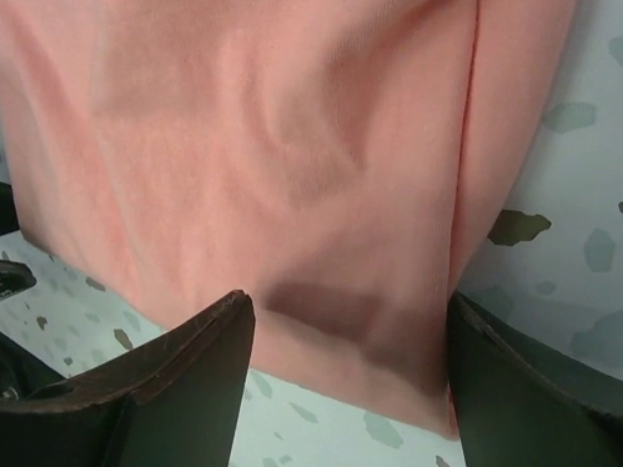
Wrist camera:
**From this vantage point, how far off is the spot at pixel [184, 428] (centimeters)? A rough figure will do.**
9 centimeters.

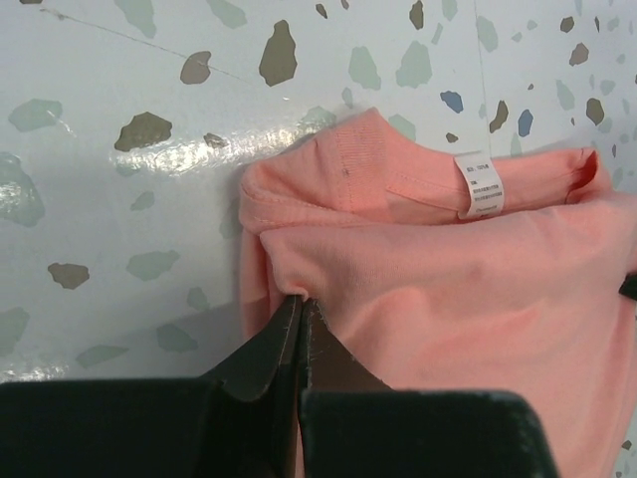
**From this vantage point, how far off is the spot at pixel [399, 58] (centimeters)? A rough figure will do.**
17 centimeters.

